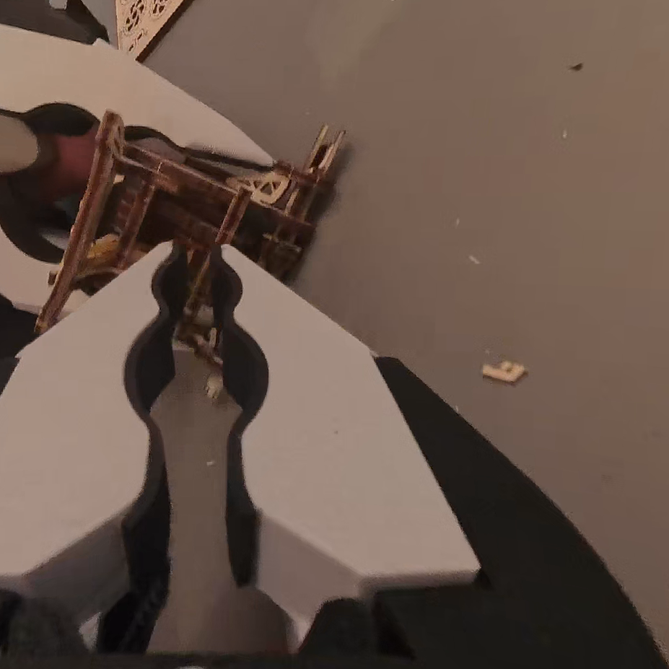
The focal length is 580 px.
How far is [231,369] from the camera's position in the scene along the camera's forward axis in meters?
0.108

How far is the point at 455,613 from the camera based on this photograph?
0.066 meters

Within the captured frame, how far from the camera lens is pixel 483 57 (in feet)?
0.500

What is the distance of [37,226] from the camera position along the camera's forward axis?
0.193 metres

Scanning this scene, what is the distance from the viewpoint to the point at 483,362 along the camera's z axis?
14.2 cm

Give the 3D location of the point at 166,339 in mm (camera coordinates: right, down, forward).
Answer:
(-30, 1, 98)

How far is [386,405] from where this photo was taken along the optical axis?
90 millimetres

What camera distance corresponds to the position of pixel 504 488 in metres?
0.082

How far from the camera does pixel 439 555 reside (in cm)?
7.2

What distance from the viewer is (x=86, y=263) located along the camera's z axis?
5.98 inches

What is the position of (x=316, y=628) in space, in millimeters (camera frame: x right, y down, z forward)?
(-3, 29, 61)
